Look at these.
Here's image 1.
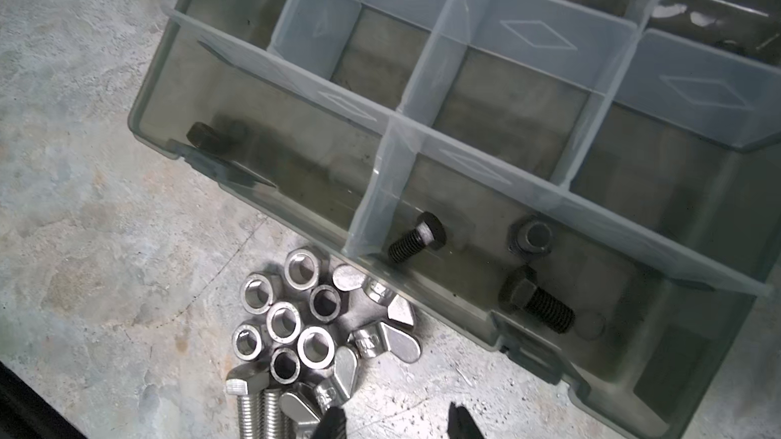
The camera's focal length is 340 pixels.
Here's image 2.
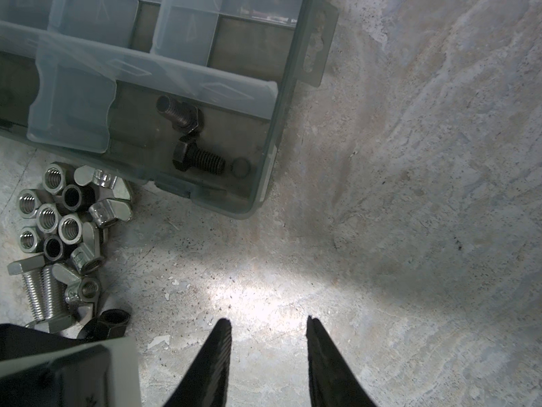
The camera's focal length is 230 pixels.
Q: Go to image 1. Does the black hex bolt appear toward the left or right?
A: Right.
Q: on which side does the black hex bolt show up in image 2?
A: Left.
